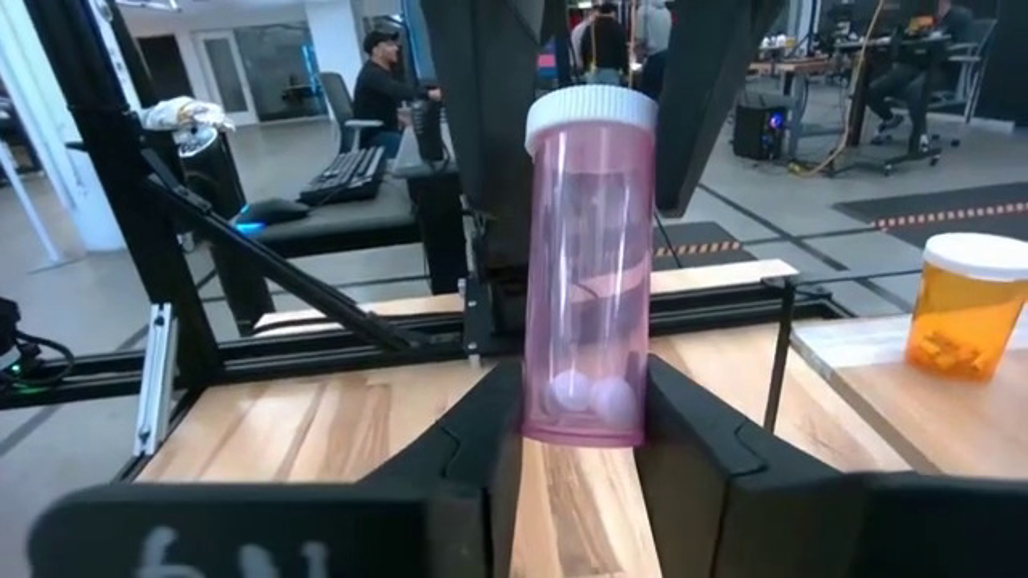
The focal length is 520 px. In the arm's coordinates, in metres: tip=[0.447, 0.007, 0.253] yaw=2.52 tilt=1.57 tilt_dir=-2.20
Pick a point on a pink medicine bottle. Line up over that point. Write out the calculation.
Pink medicine bottle: pixel (587, 275)
Where the gripper would land: (572, 379)
Offset right in the picture ~ 0.004 m
Offset up in the picture ~ -0.008 m, ignoring height (the point only appears above the landing spot because of the viewpoint)
Picture right, in the arm's axes = (cos(yaw), sin(yaw)) = (cos(2.52), sin(2.52)) = (-0.813, 0.582)
Picture up, in the arm's axes = (-sin(yaw), cos(yaw)) = (-0.582, -0.813)
Move = offset right * picture right + offset up * picture up = 0.004 * (-0.813, 0.582) + (-0.008) * (-0.582, -0.813) = (0.001, 0.009) m
Goal = tip + move = (0.447, 0.007) + (0.001, 0.009) = (0.448, 0.016) m
Length of the move = sqrt(0.001**2 + 0.009**2) = 0.009 m
Lined up before the move (within 0.02 m)? 0.009 < 0.02, so yes
